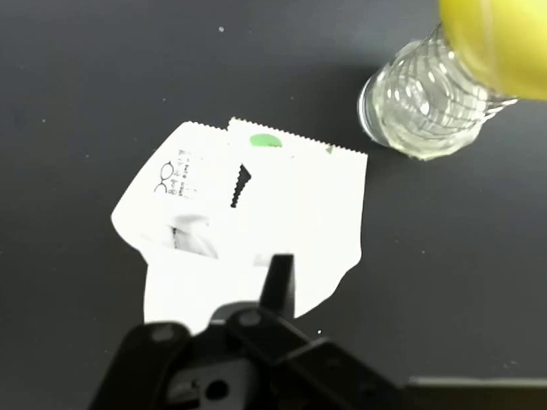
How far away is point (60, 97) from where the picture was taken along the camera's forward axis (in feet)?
0.963

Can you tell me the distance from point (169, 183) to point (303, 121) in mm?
87

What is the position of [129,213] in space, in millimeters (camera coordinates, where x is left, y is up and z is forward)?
(82, -5, 296)

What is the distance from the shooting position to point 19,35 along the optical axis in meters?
0.289

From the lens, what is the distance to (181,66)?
292 millimetres

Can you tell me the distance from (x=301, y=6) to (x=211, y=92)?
2.85 inches

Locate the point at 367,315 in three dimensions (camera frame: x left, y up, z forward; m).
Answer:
(-0.062, -0.073, 0.316)

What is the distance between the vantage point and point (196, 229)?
29.8 centimetres

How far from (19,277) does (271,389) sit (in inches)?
10.09

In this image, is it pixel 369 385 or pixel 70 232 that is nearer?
pixel 369 385

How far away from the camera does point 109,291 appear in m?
0.311

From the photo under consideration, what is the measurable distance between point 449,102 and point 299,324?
181 millimetres

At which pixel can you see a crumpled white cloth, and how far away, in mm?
[314,202], 301 mm

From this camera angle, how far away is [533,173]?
11.95 inches

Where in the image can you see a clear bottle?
(427, 102)

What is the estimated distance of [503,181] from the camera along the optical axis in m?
0.304

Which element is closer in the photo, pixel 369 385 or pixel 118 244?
pixel 369 385

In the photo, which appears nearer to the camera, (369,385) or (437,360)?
(369,385)

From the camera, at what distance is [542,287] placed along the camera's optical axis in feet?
1.035
